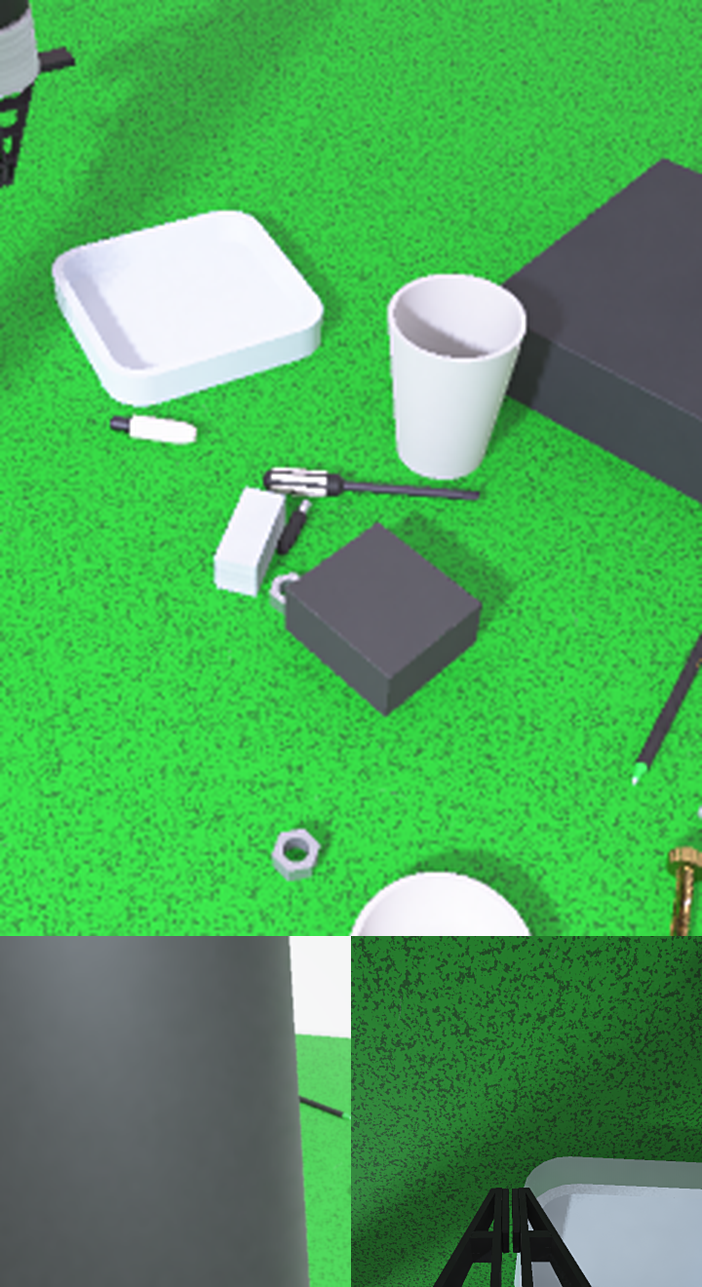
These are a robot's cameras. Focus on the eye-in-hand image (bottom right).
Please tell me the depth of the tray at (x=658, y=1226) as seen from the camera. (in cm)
19.2 centimetres
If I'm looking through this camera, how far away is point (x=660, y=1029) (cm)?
13.6 centimetres
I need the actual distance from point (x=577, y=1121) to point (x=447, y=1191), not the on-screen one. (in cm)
9.3 centimetres
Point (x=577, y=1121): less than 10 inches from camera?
Yep
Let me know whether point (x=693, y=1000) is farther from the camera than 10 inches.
Nope
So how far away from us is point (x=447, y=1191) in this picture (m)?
0.173 metres
